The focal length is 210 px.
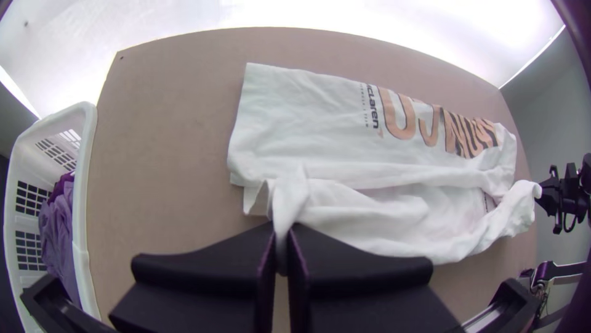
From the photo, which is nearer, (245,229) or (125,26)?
(245,229)

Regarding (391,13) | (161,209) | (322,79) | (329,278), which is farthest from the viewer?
(391,13)

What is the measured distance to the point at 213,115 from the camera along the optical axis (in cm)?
24.6

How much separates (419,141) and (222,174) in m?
0.262

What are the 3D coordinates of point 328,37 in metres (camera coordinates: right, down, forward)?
(0.085, -0.236, 0.317)

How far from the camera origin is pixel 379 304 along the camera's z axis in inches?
1.41

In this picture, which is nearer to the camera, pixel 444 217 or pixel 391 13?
pixel 444 217

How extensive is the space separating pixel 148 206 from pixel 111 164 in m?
0.084

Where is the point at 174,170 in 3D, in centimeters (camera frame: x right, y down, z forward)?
(-12.0, 0.0, 22.0)

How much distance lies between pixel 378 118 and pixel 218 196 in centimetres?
22.1

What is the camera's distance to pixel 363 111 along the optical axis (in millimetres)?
260

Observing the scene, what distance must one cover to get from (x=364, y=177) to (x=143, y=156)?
0.259m

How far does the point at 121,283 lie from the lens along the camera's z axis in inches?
6.76

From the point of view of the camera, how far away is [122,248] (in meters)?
0.185

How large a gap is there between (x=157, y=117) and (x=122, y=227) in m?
0.144

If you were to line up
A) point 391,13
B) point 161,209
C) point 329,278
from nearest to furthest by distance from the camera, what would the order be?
1. point 329,278
2. point 161,209
3. point 391,13

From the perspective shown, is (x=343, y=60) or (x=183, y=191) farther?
(x=343, y=60)

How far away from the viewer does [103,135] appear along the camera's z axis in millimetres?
217

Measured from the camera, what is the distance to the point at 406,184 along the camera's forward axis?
0.229 m

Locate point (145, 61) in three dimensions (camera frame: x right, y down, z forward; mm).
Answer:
(-217, -175, 259)

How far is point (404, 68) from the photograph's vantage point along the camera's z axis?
1.074 feet

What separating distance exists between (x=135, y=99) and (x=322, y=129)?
26.2cm

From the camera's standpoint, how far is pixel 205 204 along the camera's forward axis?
0.706ft
